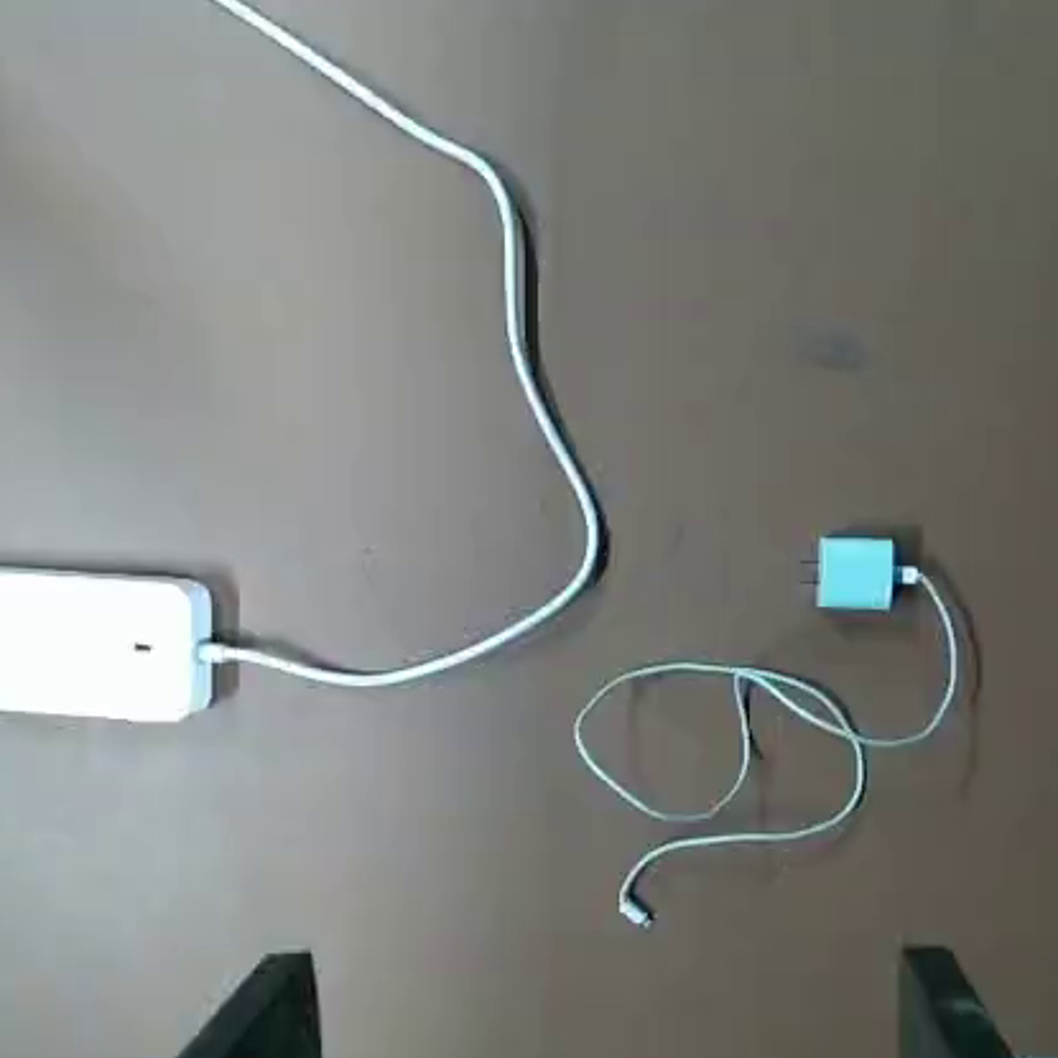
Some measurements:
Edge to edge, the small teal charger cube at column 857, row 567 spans 0.046 meters.
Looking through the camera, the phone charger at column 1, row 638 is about 0.608 meters away.
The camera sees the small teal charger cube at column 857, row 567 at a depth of 0.589 meters.
